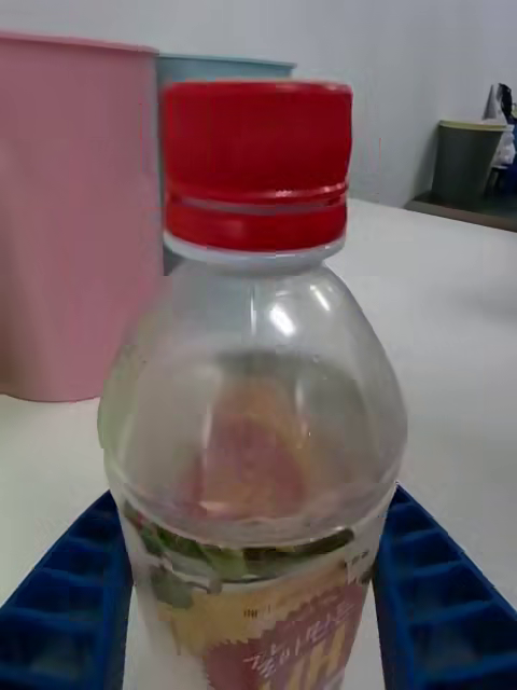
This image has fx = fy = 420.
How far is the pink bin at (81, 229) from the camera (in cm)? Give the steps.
Physical size ≈ 22.4 cm
Edge pixels: (81, 41), (81, 398)
Size in the image = 398 − 41 = 357 px
Depth = focal length × physical size ÷ size in the image = 420 × 22.4 ÷ 357 = 26.4 cm
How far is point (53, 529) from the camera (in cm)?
23.1
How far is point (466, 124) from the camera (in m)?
1.35
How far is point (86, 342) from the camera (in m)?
0.29
